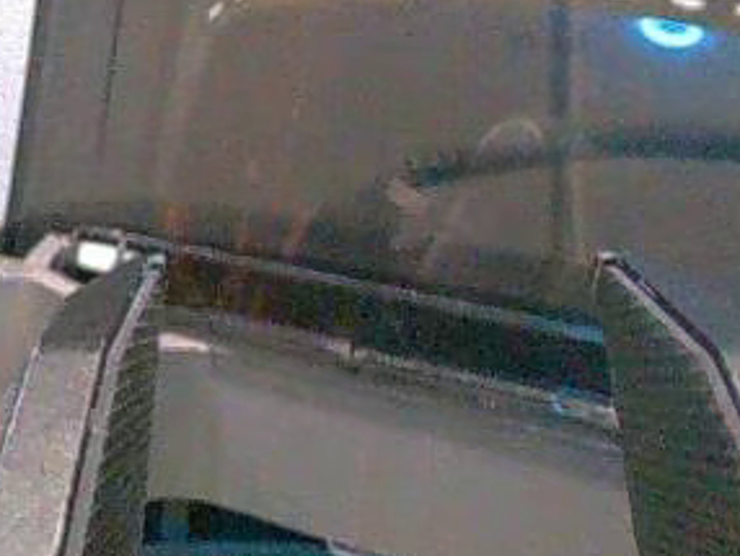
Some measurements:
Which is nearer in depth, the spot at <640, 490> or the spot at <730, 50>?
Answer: the spot at <640, 490>
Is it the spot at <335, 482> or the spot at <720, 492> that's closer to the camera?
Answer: the spot at <720, 492>
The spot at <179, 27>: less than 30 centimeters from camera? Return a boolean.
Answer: false
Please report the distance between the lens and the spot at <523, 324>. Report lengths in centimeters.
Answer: 39.9 centimeters
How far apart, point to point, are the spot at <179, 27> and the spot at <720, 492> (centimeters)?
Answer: 37.9 centimeters
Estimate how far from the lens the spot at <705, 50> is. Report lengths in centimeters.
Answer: 36.7 centimeters
